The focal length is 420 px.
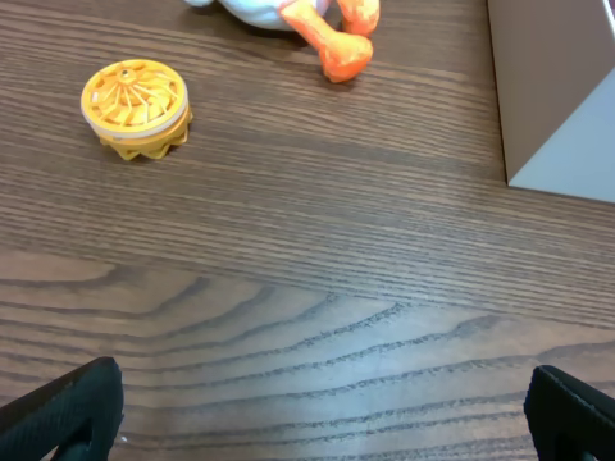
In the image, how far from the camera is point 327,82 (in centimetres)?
25.9

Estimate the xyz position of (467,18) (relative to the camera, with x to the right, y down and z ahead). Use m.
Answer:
(0.117, -0.156, 0.299)

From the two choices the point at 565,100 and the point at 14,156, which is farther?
the point at 14,156

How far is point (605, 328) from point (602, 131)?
0.098 meters

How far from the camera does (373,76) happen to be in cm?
26.5

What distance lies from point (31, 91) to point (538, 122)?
278 millimetres

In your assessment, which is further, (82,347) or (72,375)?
(82,347)

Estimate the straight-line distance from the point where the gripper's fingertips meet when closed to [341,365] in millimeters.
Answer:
93

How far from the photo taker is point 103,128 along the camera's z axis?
0.665 feet

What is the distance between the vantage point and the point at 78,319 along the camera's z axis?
0.185m

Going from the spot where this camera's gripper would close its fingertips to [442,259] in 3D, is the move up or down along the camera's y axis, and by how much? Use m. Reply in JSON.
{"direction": "up", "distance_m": 0.019}

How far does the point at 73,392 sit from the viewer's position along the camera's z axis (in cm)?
7.9

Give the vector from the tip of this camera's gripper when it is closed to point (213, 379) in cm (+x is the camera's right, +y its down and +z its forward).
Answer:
(-4.3, 2.9, 8.3)

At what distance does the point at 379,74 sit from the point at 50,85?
0.641 feet

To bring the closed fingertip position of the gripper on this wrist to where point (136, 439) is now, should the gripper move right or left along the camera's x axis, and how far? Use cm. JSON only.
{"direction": "left", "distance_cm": 7.1}

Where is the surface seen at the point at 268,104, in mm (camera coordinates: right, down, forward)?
(-23, -75, 248)

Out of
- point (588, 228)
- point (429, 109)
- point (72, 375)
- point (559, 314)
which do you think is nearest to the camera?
point (72, 375)

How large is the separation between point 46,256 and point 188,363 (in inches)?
3.32

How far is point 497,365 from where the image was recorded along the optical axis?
0.188 meters

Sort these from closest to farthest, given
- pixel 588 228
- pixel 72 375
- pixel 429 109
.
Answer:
pixel 72 375 < pixel 588 228 < pixel 429 109

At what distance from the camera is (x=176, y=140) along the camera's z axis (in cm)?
22.3

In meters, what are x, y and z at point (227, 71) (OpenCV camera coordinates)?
(-0.049, -0.098, 0.257)

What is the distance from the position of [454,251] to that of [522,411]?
0.263 feet

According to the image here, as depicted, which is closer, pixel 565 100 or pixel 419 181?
pixel 565 100

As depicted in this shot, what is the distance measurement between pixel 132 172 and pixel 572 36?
0.227 metres

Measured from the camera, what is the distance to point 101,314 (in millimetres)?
187

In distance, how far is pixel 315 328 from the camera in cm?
19.1
